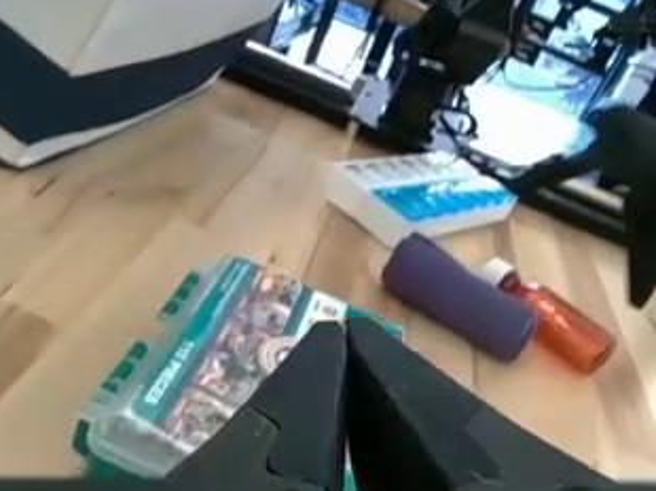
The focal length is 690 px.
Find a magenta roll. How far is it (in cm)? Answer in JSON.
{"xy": [426, 278], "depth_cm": 47.8}
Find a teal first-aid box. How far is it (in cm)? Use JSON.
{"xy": [238, 312], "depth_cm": 33.0}
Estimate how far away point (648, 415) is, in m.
0.486
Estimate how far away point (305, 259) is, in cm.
50.0
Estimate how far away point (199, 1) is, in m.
0.450
